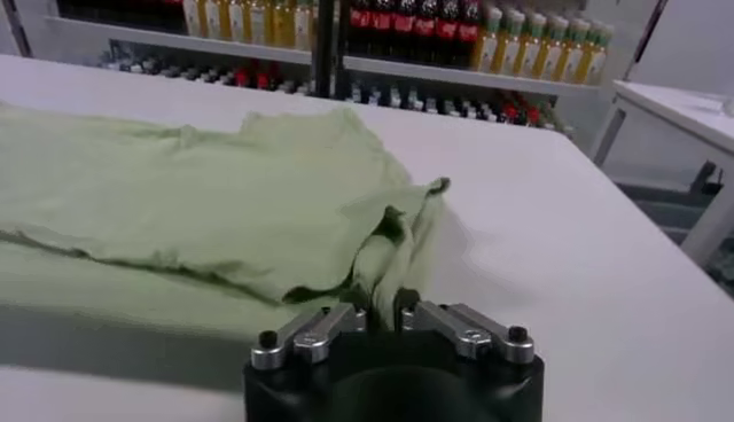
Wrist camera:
Prompt: Tell me which of the shirt at (196,195) and point (679,180) is more distant from the lens.
Response: Point (679,180)

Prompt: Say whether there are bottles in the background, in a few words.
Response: Yes, bottles are on shelves

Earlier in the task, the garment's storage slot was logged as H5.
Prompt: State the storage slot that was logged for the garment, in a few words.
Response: Slot H5

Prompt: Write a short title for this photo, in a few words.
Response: Gripper grasping green cloth

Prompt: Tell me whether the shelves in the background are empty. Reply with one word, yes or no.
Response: No

